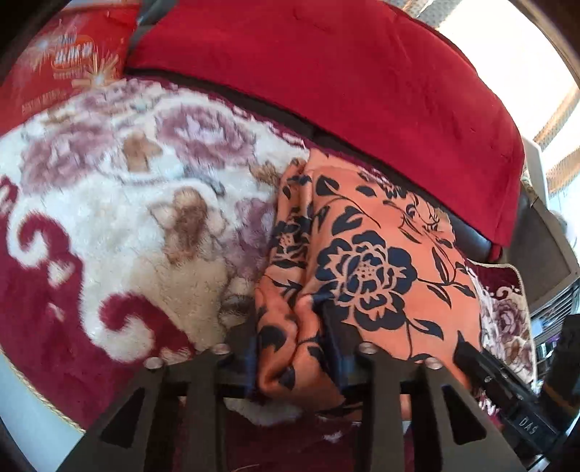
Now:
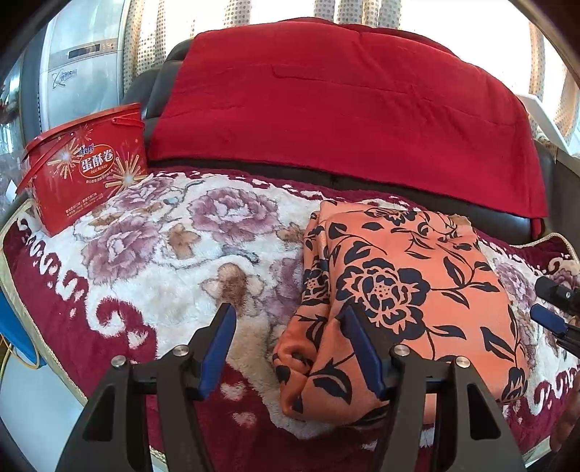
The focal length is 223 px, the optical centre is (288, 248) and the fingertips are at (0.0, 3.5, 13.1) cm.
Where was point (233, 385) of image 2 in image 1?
[176, 352]
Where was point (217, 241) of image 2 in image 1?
[180, 160]
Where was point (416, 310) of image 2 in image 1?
[398, 299]
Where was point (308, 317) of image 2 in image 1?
[280, 282]
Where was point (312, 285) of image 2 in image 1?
[286, 241]
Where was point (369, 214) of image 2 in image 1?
[362, 177]
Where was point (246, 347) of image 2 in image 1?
[195, 301]
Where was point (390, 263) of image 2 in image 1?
[382, 238]
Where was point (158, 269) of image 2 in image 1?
[101, 180]
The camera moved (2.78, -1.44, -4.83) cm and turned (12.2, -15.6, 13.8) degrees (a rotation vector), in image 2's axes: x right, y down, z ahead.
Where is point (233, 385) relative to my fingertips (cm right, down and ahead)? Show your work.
In image 1: (176, 352)
Lens distortion: too large to triangulate
Estimated depth ≈ 16.3 cm
Right of the camera ≈ -4.8 cm
Down from the camera ≈ 11.9 cm
Offset = (right, down, depth) - fingertips = (-4.8, 11.9, 16.3) - (0.0, 3.5, 13.1) = (-4.8, 8.4, 3.2) cm
Between the fingers? no
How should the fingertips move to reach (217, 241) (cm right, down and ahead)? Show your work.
In image 1: (180, 160)
Lens distortion: too large to triangulate
Estimated depth ≈ 29.0 cm
Right of the camera ≈ -9.7 cm
Down from the camera ≈ -1.0 cm
Offset = (right, down, depth) - fingertips = (-9.7, -1.0, 29.0) - (0.0, 3.5, 13.1) = (-9.7, -4.5, 15.9) cm
Between the fingers? no
